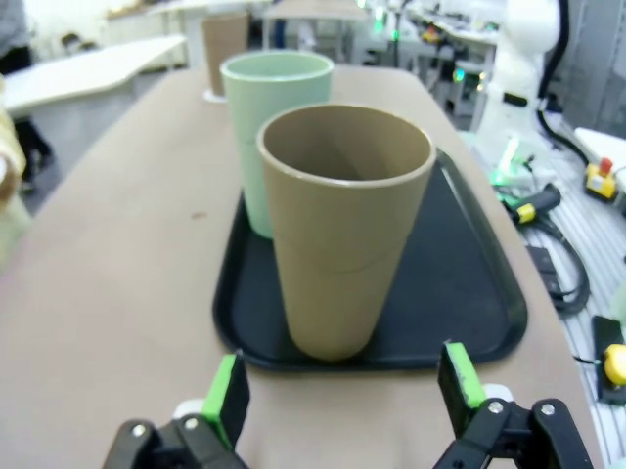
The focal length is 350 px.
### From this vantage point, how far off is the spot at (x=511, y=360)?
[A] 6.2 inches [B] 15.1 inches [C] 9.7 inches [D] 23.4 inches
C

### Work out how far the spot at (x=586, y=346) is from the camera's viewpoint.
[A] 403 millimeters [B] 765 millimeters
A

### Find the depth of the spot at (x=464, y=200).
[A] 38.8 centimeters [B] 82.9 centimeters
A

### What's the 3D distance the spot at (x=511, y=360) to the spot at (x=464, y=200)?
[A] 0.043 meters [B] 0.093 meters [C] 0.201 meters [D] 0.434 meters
C

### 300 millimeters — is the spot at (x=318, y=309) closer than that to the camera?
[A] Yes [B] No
A

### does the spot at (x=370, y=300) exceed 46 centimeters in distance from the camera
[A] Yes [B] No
B

